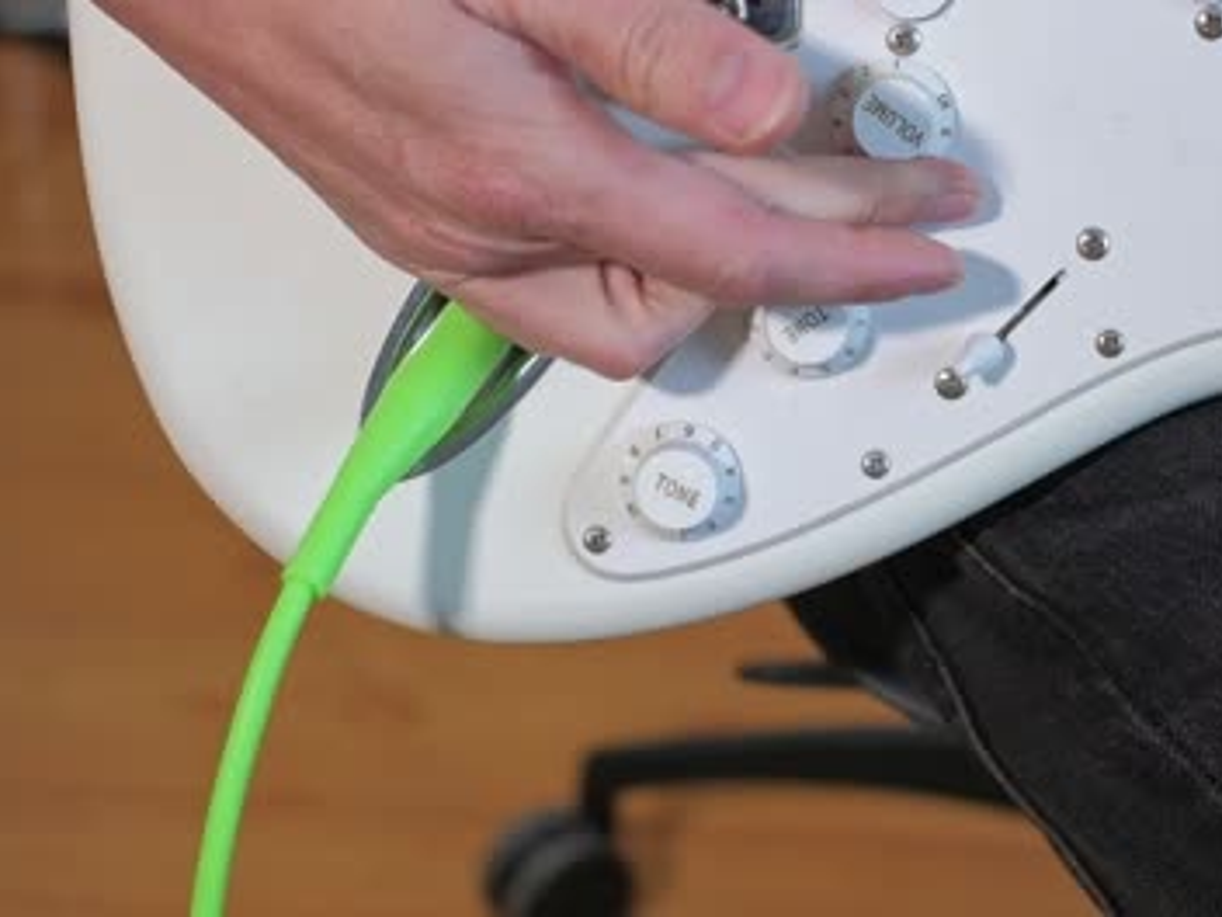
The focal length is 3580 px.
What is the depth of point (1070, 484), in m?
0.79
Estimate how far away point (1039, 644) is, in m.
0.77
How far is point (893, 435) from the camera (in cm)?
78.9
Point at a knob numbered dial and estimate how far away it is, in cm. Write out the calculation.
Position in the image: (893, 112)
Edge pixels: (834, 105), (956, 116)
Size in pixels = √((956 − 834)² + (116 − 105)²) = 122 px
Real size ≈ 2.6 cm
Depth = focal length × real size ÷ size in pixels = 3580 × 2.6 ÷ 122 = 76.3 cm
